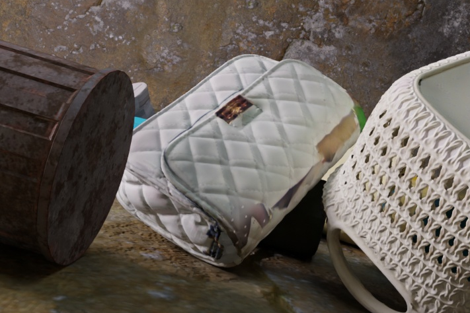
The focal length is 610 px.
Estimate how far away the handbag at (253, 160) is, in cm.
49.5
